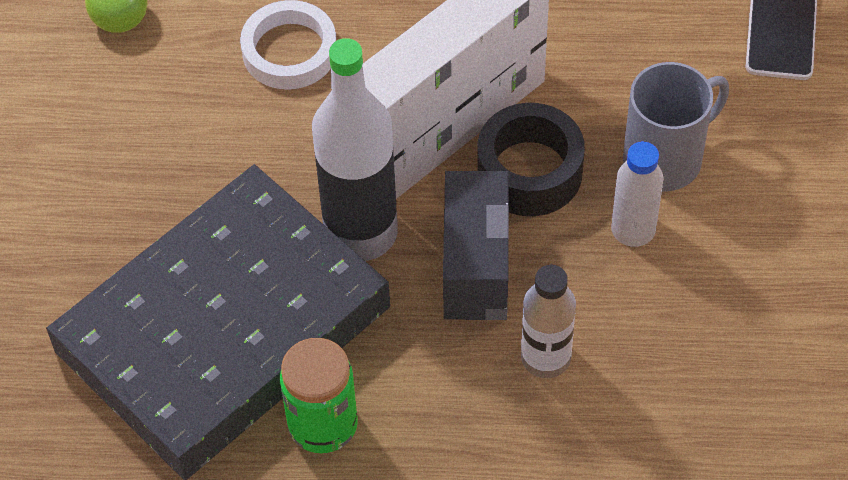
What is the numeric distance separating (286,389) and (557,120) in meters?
0.432

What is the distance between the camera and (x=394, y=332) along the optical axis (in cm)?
198.7

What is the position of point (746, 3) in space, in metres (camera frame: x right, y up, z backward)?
(0.356, 0.261, -2.198)

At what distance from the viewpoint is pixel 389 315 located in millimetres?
1997

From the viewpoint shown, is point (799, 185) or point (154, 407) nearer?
point (154, 407)

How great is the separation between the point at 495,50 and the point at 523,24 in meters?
0.040

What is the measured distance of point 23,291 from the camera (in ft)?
6.627

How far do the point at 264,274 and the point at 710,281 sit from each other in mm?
449

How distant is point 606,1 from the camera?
7.229ft

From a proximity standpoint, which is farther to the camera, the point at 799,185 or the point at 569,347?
the point at 799,185

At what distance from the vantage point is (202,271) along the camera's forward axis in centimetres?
196.8

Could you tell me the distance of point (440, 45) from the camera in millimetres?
1968

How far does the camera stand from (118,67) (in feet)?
7.112

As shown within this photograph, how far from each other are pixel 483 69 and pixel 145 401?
0.478 meters

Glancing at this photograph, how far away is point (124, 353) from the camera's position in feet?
6.303

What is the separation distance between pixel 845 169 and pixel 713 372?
0.284 m

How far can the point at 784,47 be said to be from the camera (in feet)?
7.069

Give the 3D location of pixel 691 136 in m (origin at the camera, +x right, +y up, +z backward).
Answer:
(0.267, 0.103, -1.993)

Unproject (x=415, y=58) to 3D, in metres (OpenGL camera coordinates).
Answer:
(-0.008, 0.178, -1.960)

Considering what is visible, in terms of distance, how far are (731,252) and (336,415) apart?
456 millimetres
